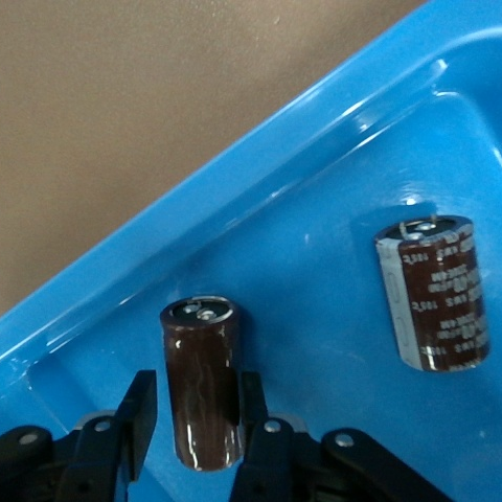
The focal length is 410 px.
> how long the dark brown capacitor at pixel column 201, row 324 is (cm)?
It measures roughly 6.3 cm.
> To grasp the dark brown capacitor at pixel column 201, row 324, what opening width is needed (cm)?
2.5 cm
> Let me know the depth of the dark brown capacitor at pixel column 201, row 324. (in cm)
13.7 cm, roughly.
